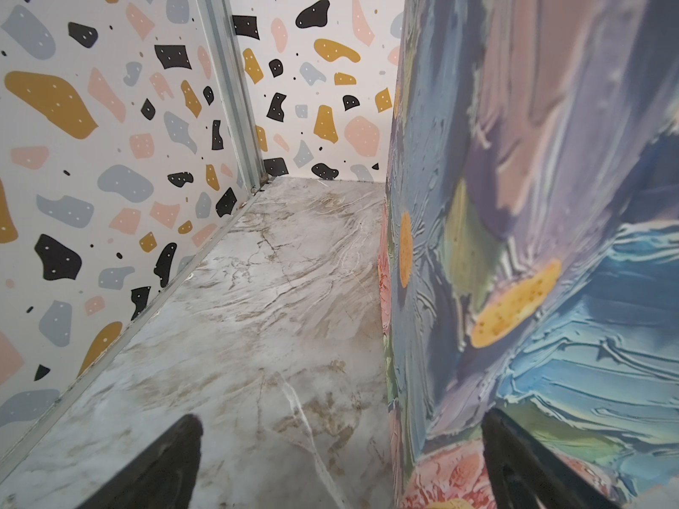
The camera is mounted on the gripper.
Please give distance of the surface at [225, 159] from the surface at [137, 389].
1) 35 centimetres
2) 50 centimetres
Answer: 1) 35 centimetres
Give the 3D distance separating the surface at [10, 390] and the surface at [339, 202].
1) 124 centimetres
2) 55 centimetres
3) 83 centimetres
4) 37 centimetres
Answer: 4) 37 centimetres
Can you tell me whether the surface at [246, 99] or the surface at [239, 245] is closer to the camera?
1) the surface at [246, 99]
2) the surface at [239, 245]
Answer: 2) the surface at [239, 245]
